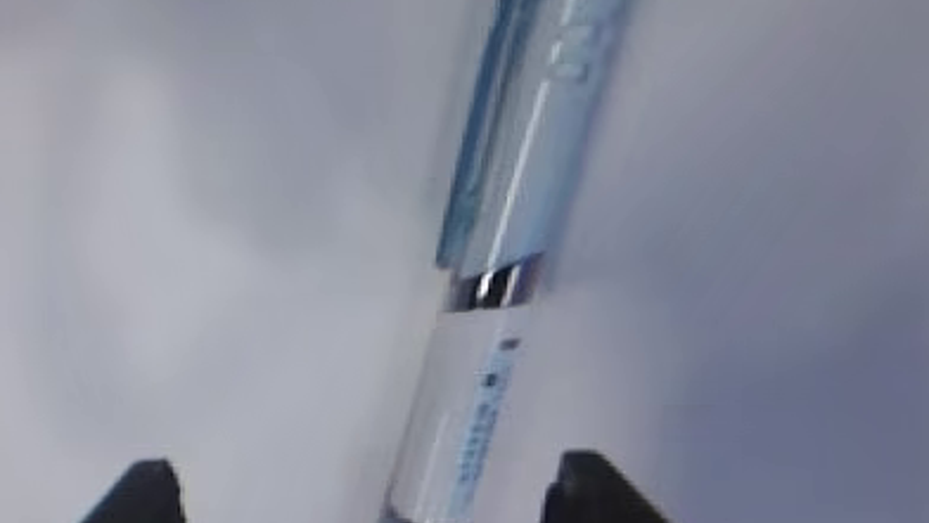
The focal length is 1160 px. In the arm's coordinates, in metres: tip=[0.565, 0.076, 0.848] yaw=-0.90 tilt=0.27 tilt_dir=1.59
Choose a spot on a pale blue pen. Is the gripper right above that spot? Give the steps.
Pale blue pen: at (484, 363)
Where the gripper would land: (417, 337)
Gap right in the picture ≈ 0.010 m
Gap up in the picture ≈ -0.002 m
Picture right, in the arm's axes = (cos(yaw), sin(yaw)) = (cos(-0.90), sin(-0.90)) = (0.622, -0.783)
Picture up, in the arm's axes = (-sin(yaw), cos(yaw)) = (0.783, 0.622)
Move = gap right * picture right + gap up * picture up = 0.010 * (0.622, -0.783) + (-0.002) * (0.783, 0.622) = (0.005, -0.009) m
Goal = tip + move = (0.565, 0.076) + (0.005, -0.009) = (0.570, 0.067) m
Length of the move = sqrt(0.005^2 + (-0.009)^2) = 0.010 m
Lined up (within 0.02 m)? 0.010 < 0.02, so yes
